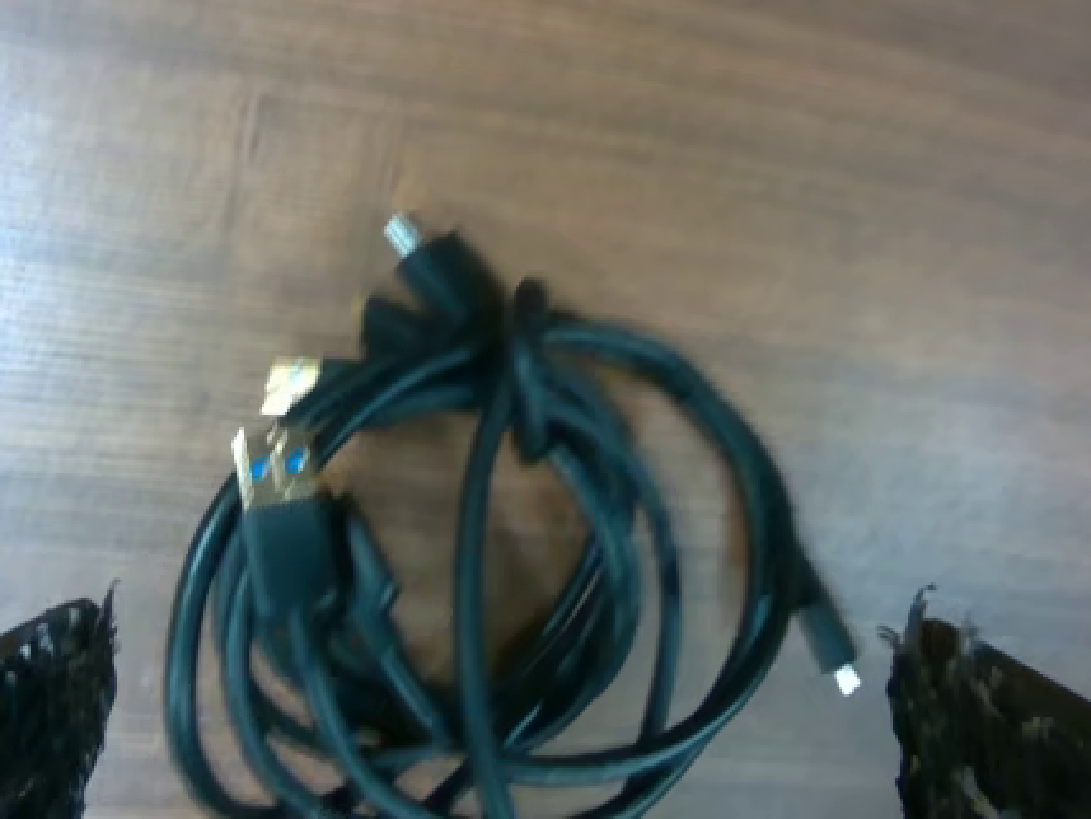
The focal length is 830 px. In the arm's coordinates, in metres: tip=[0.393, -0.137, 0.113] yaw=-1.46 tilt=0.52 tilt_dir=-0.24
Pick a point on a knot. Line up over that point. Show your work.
Knot: at (527, 314)
Where the gripper would land: (420, 505)
Gap right in the picture ≈ 0.019 m
Gap up in the picture ≈ 0.047 m
Picture right, in the arm's axes = (cos(yaw), sin(yaw)) = (cos(-1.46), sin(-1.46)) = (0.111, -0.994)
Picture up, in the arm's axes = (-sin(yaw), cos(yaw)) = (0.994, 0.111)
Move = gap right × picture right + gap up × picture up = 0.019 × (0.111, -0.994) + 0.047 × (0.994, 0.111) = (0.049, -0.014) m
Goal = tip + move = (0.393, -0.137) + (0.049, -0.014) = (0.442, -0.151) m
Length of the move = √(0.049² + (-0.014)²) = 0.051 m
Lined up before the move (within 0.02 m)? 0.051 ≥ 0.02, so no
